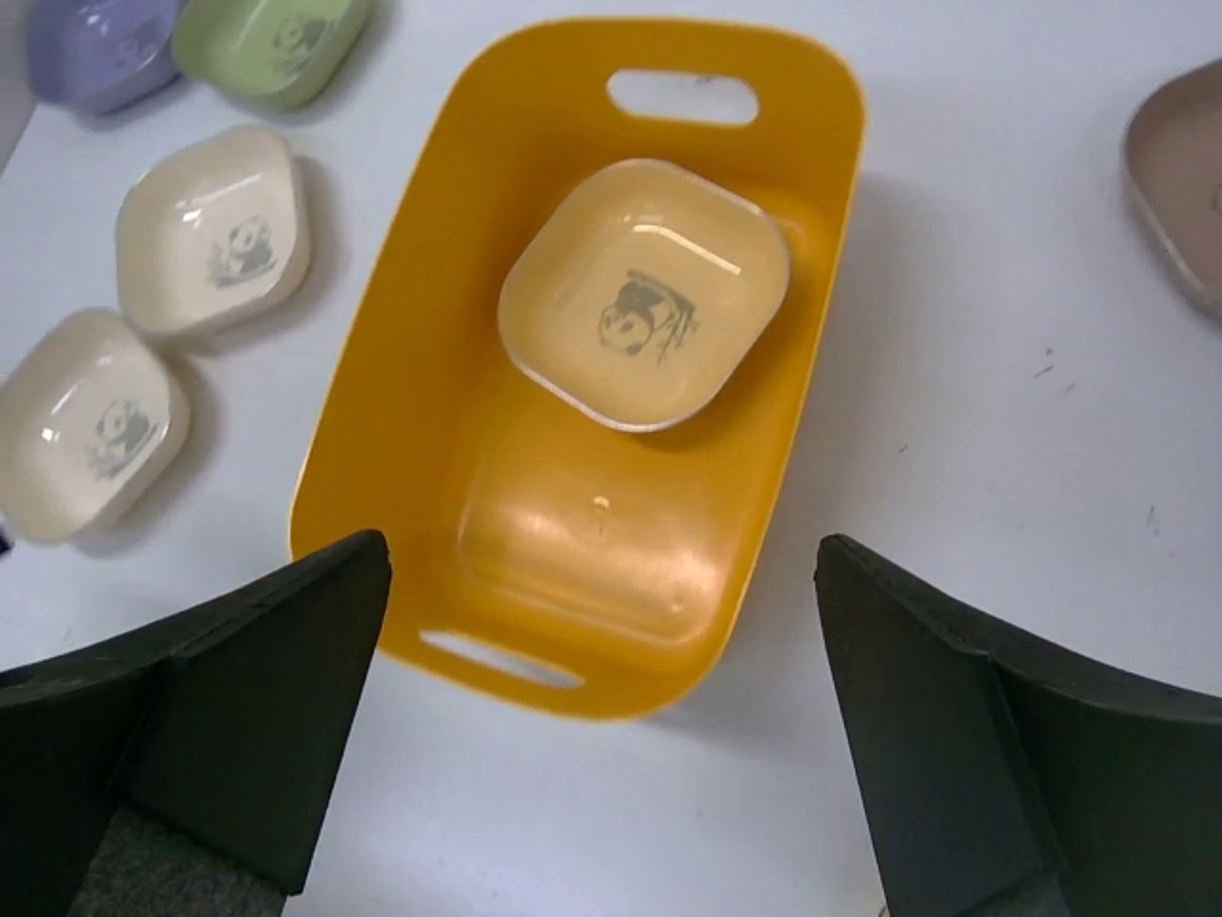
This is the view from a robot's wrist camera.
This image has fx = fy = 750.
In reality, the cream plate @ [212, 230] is 14.3 cm wide.
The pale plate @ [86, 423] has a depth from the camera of 53.0 cm.
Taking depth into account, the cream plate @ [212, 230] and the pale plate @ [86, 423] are 16.5 cm apart.
